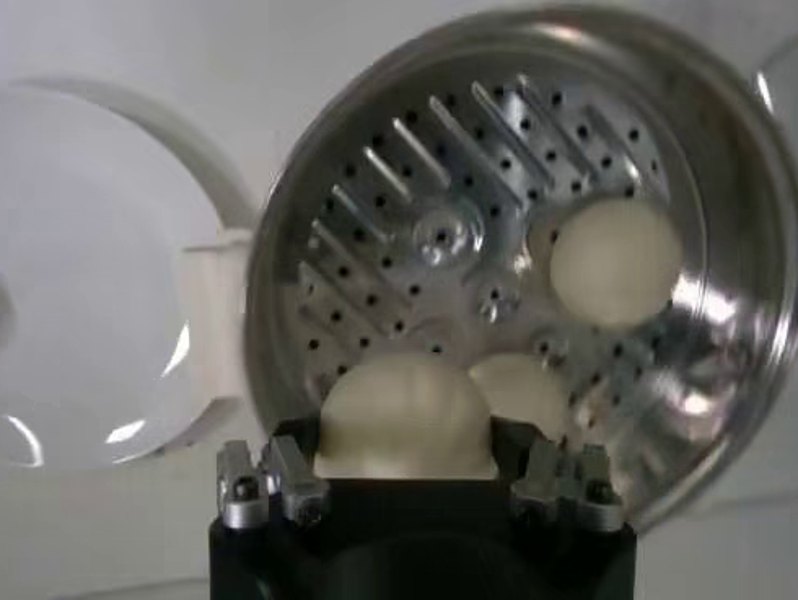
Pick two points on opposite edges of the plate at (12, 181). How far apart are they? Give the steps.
Actual size ≈ 32.3 cm
Opposite edges: (35, 90), (35, 467)
Size in the image = 467 − 90 = 377 px
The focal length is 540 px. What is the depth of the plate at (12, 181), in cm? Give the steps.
Distance from the camera = focal length × actual size ÷ size in the image = 540 × 32.3 ÷ 377 = 46.3 cm
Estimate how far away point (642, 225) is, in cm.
30.3
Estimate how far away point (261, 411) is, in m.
0.273
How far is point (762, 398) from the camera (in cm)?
29.4
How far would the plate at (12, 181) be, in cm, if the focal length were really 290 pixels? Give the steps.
Distance from the camera = focal length × actual size ÷ size in the image = 290 × 32.3 ÷ 377 = 24.8 cm
